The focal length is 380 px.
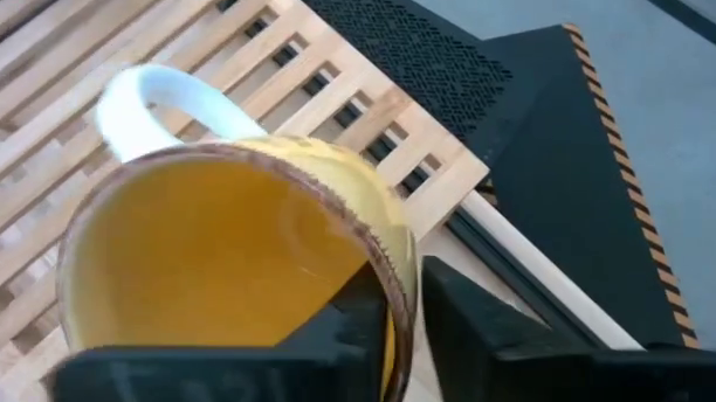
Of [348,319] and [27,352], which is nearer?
[348,319]

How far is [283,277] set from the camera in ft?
0.47

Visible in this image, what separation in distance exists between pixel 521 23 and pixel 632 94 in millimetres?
447

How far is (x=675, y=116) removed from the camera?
1228 mm

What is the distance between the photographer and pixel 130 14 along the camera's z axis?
23.5cm

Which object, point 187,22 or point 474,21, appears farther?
point 474,21

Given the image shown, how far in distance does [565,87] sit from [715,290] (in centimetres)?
75.1

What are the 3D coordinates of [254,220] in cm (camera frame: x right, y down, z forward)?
(-3.7, 0.7, 13.6)

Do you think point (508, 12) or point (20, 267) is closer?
point (20, 267)

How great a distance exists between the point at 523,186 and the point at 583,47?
0.57 m

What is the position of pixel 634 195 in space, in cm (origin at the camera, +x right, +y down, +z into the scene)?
(86.0, -1.6, 115.3)

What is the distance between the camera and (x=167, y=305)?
0.12 m

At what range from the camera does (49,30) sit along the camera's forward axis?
0.23m

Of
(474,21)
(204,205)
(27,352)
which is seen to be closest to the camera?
(204,205)

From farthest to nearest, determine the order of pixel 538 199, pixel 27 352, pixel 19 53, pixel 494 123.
pixel 538 199 > pixel 494 123 > pixel 19 53 > pixel 27 352

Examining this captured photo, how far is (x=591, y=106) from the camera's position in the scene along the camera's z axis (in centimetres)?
120.5

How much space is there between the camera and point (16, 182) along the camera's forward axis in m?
0.21

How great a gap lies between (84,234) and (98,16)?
20.4cm

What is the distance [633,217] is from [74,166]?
1.33 metres

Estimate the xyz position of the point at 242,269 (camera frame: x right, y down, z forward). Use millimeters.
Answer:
(-41, 25, 138)

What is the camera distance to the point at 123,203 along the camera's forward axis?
0.10 meters

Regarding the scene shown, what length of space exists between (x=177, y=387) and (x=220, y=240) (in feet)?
0.33

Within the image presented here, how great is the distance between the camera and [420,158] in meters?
0.20
